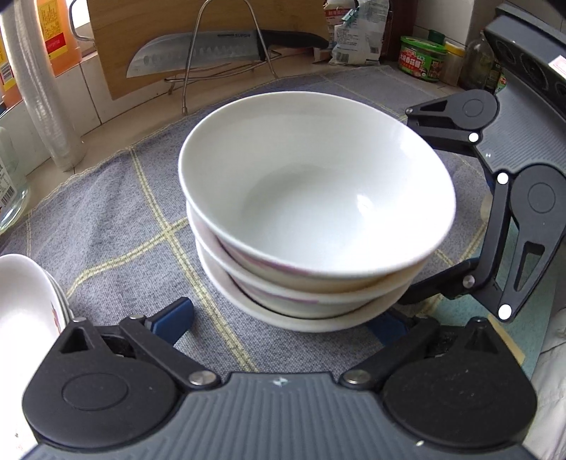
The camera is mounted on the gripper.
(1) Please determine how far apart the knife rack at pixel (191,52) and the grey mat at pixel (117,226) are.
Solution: Best guess: 9.0 inches.
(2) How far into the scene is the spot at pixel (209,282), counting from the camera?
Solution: About 6.5 inches from the camera.
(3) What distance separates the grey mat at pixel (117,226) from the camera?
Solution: I'd estimate 7.5 inches.
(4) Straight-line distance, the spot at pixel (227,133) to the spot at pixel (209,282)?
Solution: Estimated: 3.7 inches.
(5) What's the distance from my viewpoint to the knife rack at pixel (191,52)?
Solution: 9.9 inches, roughly.
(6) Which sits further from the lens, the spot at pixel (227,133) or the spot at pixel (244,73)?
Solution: Farther: the spot at pixel (244,73)
